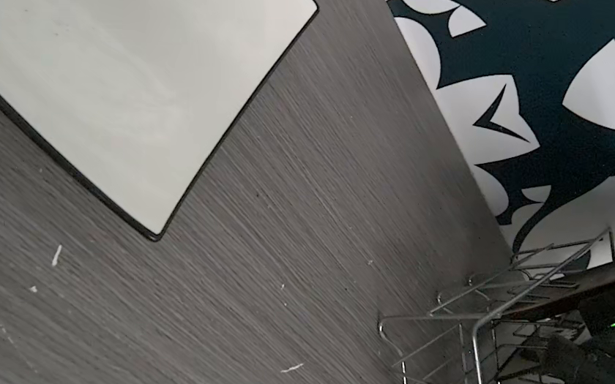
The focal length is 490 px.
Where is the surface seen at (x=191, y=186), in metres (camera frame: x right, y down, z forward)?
(-0.067, -0.003, 0.280)

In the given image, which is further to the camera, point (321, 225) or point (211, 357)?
point (321, 225)

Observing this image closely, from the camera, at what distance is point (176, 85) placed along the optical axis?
0.284 meters

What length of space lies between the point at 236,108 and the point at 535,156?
450 millimetres

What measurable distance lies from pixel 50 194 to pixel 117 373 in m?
0.095

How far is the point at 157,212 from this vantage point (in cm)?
25.4

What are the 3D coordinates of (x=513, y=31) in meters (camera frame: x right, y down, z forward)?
(0.210, -0.153, 0.521)

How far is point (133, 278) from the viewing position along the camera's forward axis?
0.880ft

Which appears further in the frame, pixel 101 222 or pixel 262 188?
pixel 262 188

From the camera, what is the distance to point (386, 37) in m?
0.494

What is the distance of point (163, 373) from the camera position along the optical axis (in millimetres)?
276

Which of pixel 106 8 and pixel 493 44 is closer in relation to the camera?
pixel 106 8

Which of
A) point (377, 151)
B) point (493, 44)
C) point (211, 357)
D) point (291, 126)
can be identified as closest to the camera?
point (211, 357)

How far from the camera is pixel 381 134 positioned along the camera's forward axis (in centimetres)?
47.6

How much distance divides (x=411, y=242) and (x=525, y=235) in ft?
1.019

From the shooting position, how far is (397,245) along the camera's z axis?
1.573ft

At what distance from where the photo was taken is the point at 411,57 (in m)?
0.526

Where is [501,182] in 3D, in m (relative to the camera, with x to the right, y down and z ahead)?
(0.257, -0.011, 0.673)

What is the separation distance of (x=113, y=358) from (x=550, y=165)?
560 mm

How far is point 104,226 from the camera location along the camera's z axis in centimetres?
25.9

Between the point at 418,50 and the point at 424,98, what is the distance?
6.2cm

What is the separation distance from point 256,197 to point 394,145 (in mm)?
197

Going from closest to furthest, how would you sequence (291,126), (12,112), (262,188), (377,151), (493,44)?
(12,112) < (262,188) < (291,126) < (377,151) < (493,44)
